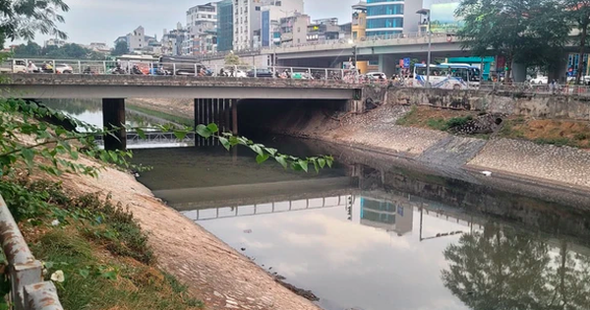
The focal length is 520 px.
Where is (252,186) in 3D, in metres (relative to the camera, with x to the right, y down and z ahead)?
(-2.42, 1.78, 29.53)

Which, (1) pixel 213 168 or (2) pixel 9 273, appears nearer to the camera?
(2) pixel 9 273

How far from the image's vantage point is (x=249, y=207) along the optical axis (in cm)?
2497

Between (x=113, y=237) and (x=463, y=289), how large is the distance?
1082 cm

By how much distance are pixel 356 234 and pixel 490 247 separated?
5103mm

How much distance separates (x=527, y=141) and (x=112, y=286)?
32823mm

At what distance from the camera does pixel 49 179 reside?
1399 cm

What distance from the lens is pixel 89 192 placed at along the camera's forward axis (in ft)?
52.1

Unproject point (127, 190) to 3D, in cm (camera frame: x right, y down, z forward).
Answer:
(-677, 143, 2105)

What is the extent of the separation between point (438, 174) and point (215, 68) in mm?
22018

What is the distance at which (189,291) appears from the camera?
9.70 metres

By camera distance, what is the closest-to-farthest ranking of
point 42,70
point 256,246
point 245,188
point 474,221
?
point 256,246, point 474,221, point 245,188, point 42,70

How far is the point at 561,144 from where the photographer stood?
32.3m

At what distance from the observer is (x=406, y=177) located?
3306 centimetres

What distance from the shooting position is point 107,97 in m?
38.9

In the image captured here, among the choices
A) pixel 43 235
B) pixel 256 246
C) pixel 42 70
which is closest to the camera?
pixel 43 235

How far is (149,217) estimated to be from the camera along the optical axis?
16.9 meters

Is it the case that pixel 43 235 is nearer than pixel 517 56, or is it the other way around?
pixel 43 235

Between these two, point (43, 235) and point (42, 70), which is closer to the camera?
point (43, 235)

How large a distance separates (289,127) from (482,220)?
108 feet

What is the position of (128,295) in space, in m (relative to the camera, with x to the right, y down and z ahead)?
(-2.25, 1.90, 7.05)

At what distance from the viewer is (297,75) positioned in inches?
2039

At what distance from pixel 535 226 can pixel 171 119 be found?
5128 centimetres
